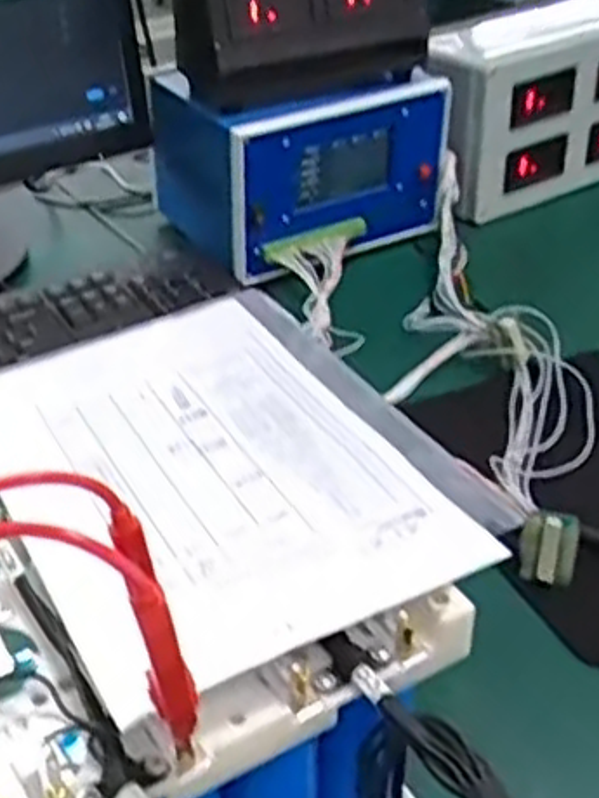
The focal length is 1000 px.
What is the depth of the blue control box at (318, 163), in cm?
87.7
